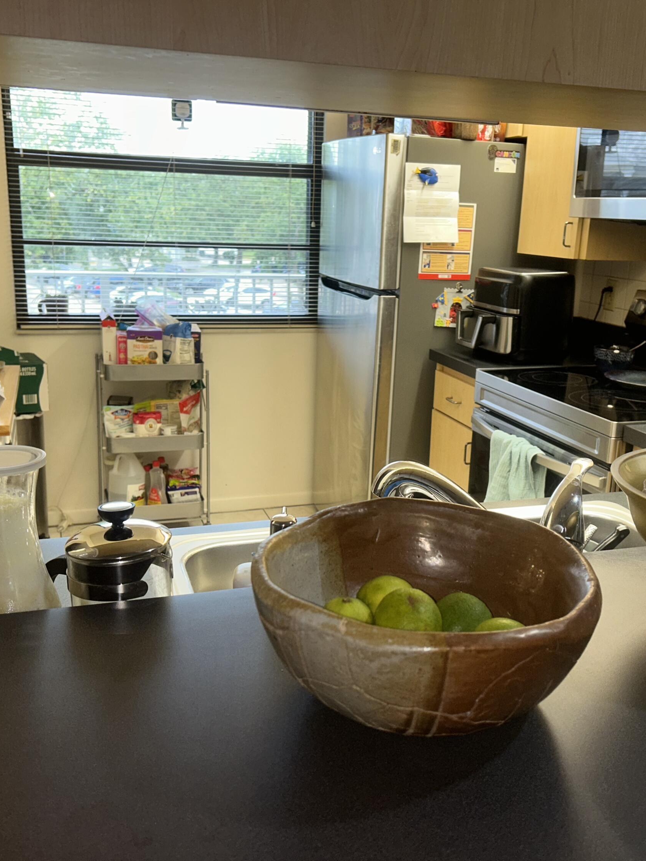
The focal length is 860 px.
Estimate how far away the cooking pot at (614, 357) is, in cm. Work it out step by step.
Edge pixels: (594, 356), (634, 354)
Actual size: about 14.0 cm
Size in the image = sqrt((634 - 594)^2 + (356 - 354)^2) = 40 px
Depth = focal length * actual size / size in the image = 860 * 14.0 / 40 = 301.0 cm
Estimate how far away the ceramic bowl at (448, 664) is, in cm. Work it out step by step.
Edge pixels: (256, 603), (602, 603)
Actual size: about 27.1 cm
Size in the image = 602 - 256 = 346 px
Depth = focal length * actual size / size in the image = 860 * 27.1 / 346 = 67.4 cm
